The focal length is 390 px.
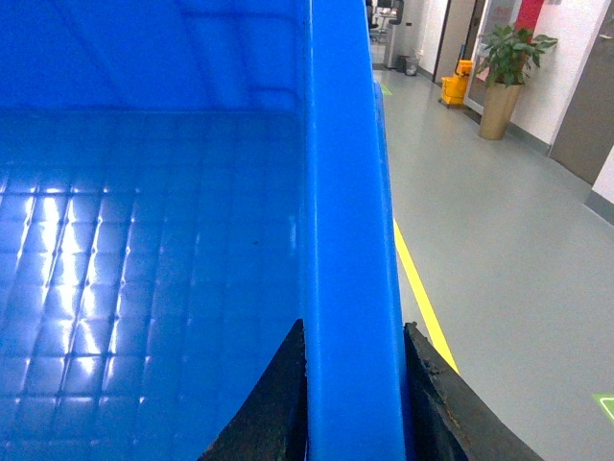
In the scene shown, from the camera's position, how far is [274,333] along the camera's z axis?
219mm

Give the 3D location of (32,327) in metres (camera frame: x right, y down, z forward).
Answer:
(-0.166, 0.053, 0.226)

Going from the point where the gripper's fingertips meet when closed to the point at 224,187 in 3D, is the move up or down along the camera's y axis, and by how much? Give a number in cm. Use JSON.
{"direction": "up", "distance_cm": 5.7}

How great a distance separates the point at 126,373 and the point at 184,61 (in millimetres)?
191

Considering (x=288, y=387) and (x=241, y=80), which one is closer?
(x=288, y=387)

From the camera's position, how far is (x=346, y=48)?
0.10 meters

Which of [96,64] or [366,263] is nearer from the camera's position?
[366,263]

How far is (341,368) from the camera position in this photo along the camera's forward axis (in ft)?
0.23

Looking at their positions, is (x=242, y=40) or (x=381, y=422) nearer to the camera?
(x=381, y=422)

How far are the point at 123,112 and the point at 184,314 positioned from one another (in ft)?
0.53

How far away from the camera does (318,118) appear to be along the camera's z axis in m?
0.09

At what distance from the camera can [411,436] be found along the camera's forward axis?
0.07 m

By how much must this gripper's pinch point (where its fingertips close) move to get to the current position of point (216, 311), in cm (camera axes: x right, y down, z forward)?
(-6.7, 2.0, 12.7)

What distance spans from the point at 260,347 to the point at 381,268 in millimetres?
158

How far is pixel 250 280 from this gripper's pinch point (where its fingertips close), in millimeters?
142

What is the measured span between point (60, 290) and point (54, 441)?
0.08 meters

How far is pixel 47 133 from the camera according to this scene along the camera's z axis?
27.9 centimetres

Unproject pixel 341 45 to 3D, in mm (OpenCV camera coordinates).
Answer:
(7, -48, 96)

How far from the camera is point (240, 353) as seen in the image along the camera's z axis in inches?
8.50

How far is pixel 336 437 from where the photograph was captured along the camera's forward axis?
65 millimetres

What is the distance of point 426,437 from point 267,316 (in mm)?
162

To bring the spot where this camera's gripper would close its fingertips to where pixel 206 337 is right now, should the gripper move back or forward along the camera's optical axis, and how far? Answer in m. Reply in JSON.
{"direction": "forward", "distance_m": 0.121}

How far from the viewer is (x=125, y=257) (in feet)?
0.80

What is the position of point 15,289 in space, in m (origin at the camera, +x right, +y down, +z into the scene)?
(-0.182, 0.031, 0.234)
